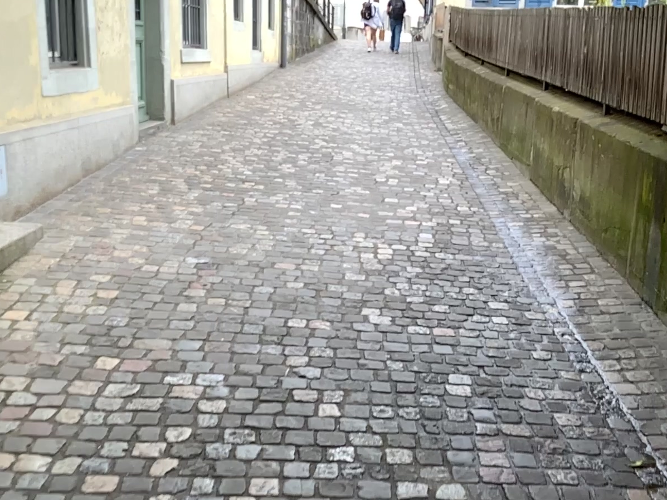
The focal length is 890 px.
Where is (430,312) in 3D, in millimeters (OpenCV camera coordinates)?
(444, 285, 4042)

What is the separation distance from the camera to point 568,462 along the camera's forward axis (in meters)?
2.79

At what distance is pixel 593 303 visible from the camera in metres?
4.25

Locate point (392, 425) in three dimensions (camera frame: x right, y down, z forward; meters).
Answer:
(0.20, 0.59, 2.97)

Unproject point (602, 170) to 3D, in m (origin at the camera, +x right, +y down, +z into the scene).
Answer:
(1.50, -0.45, 4.91)

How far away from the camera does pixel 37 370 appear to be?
127 inches

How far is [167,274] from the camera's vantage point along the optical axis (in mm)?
4327

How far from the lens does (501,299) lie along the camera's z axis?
4.26 meters

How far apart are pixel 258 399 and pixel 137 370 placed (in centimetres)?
50

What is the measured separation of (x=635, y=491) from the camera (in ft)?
8.64

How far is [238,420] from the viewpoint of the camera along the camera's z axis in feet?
9.69

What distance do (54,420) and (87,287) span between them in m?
1.29

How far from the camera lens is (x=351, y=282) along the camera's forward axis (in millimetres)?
4383

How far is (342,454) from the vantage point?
277 centimetres
